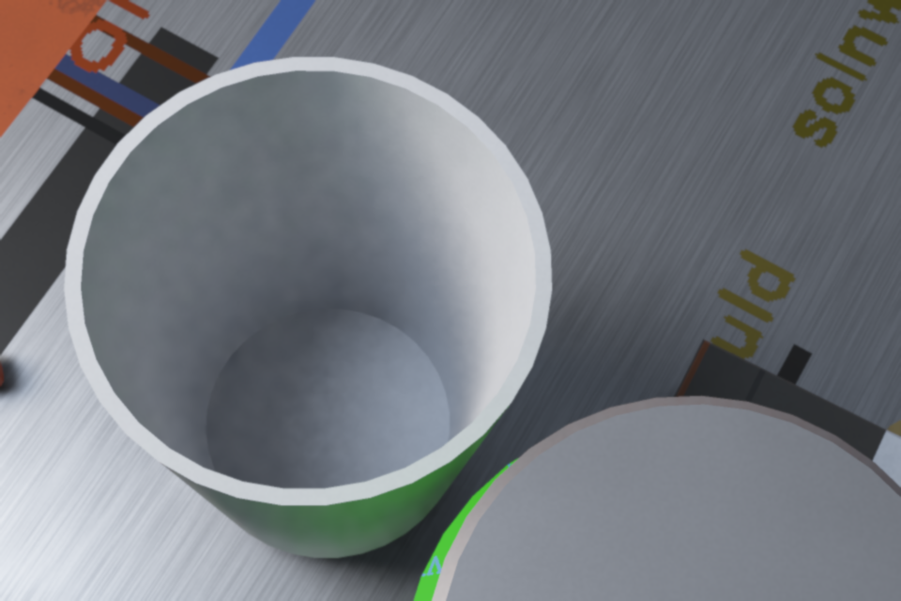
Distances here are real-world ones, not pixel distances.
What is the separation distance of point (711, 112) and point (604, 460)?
20.7cm

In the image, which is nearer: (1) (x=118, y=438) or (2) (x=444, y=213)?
(2) (x=444, y=213)

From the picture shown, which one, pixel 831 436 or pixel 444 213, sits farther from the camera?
pixel 444 213

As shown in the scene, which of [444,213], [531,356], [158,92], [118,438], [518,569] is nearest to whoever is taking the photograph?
[518,569]

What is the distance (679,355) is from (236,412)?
0.353 ft

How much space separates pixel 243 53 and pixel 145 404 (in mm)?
133

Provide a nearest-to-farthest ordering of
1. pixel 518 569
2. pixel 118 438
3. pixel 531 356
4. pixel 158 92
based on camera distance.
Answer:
pixel 518 569 → pixel 531 356 → pixel 118 438 → pixel 158 92

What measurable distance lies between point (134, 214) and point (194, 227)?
0.082 ft

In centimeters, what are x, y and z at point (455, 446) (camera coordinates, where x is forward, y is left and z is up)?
(30.9, -0.1, -2.6)

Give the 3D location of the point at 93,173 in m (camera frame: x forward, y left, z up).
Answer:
(0.434, 0.090, 0.032)

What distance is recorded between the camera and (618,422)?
0.850 feet

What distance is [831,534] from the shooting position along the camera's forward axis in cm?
25.3

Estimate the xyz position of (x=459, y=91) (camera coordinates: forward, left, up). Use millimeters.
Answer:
(445, -2, 54)

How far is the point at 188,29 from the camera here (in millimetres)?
450

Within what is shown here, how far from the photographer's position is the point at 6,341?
0.42m

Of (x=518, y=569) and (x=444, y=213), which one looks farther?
(x=444, y=213)

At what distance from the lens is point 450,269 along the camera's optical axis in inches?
14.80

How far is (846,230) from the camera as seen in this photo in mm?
433

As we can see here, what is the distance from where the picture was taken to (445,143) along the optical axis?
34.3 cm

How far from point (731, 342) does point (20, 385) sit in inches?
6.77

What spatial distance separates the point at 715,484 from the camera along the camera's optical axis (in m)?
0.26

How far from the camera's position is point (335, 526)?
338 mm

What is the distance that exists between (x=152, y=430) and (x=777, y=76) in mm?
205
